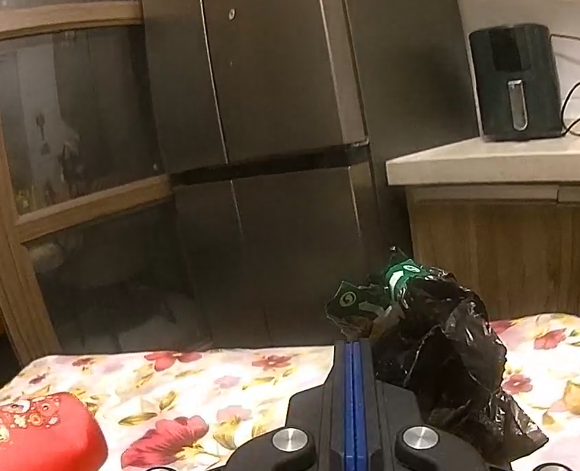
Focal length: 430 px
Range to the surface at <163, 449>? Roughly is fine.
roughly 13 in

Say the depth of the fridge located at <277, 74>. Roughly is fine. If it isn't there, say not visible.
roughly 34 in

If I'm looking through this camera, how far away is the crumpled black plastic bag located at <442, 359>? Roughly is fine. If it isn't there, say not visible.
roughly 5 in

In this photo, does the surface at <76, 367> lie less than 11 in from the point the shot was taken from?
no

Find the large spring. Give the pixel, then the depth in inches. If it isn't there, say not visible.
not visible

